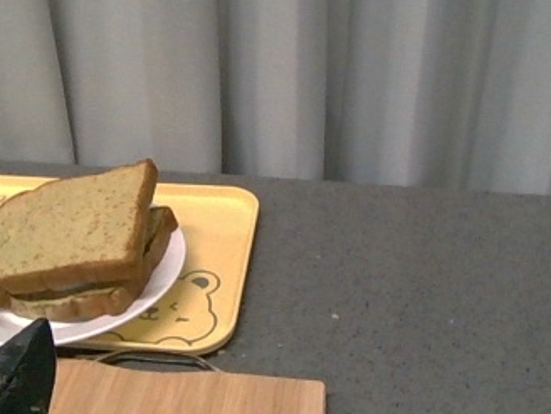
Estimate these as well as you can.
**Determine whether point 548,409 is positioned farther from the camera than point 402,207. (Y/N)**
N

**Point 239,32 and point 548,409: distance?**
17.0 in

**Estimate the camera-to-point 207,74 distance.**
26.7 in

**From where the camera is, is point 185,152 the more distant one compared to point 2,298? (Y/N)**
Y

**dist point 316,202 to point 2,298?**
12.3 in

